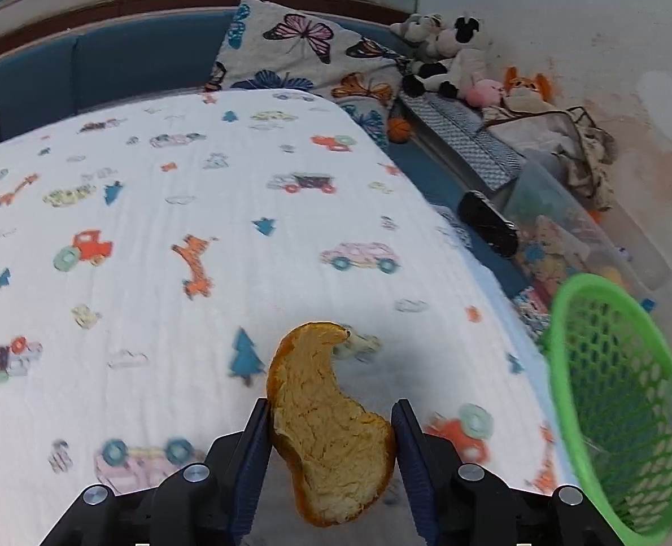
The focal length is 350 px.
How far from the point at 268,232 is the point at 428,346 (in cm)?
12.4

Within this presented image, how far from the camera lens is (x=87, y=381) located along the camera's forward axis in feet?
0.436

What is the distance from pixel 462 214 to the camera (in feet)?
2.726

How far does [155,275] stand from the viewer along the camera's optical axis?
0.605 ft

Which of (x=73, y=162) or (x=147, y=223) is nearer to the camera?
(x=147, y=223)

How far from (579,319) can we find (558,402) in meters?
0.187

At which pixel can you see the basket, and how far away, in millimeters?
(619, 423), 296 millimeters

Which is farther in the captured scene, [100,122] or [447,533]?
[100,122]

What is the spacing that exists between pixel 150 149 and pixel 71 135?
12.6cm

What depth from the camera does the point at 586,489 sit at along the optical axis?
5.55 inches

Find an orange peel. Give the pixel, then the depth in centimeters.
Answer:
(328, 428), 10.2 centimeters

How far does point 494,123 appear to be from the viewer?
85.8 centimetres

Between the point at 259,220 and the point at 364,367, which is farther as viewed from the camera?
the point at 259,220

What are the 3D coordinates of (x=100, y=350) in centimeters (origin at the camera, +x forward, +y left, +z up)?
(14.5, 12.1, -3.6)

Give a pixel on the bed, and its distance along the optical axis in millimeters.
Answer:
(105, 253), 186 millimeters

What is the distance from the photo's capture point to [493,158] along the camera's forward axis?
84.2 centimetres

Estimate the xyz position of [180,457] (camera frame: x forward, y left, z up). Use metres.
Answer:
(0.123, 0.068, -0.077)

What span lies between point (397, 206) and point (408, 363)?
0.142 meters

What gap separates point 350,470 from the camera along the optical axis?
3.67 inches

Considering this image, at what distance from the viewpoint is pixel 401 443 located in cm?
9.4
